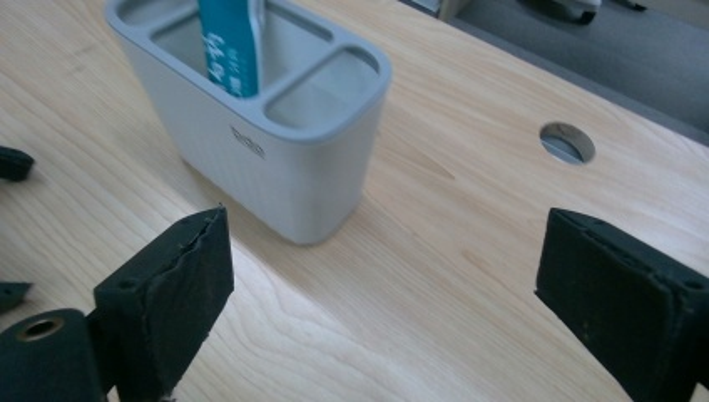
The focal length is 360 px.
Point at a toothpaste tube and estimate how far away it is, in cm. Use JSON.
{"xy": [233, 17], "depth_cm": 19.0}
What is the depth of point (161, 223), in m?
0.249
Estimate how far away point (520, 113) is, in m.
0.337
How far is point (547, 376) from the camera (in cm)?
21.7
